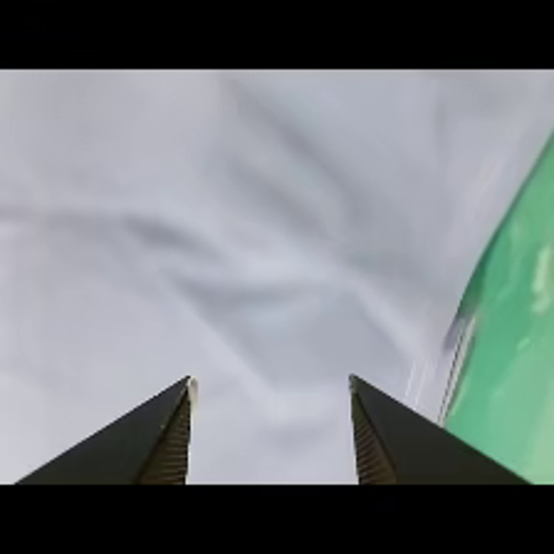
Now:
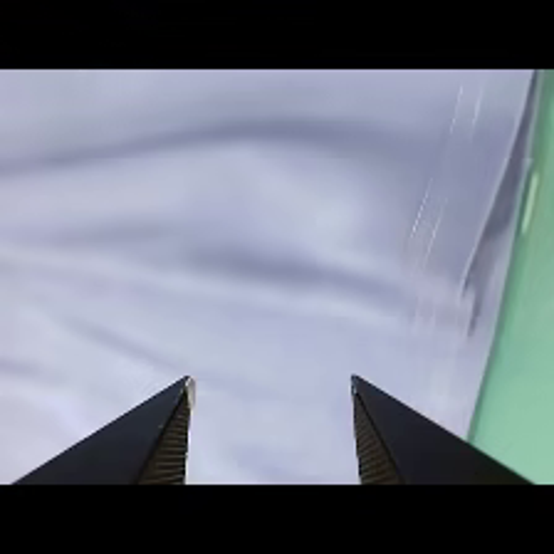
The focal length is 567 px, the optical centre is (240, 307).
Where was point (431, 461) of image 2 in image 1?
on the gripper
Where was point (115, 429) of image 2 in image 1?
on the gripper
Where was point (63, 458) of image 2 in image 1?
on the gripper
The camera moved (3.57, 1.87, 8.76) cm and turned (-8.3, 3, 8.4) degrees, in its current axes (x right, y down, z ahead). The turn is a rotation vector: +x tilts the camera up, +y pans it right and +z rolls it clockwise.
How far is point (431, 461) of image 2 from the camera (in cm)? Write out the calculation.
Match in image 1: it moves with the camera, so can't triangulate
Depth ≈ 11.0 cm
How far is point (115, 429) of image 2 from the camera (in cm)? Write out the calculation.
Match in image 1: it moves with the camera, so can't triangulate
Depth ≈ 12.9 cm
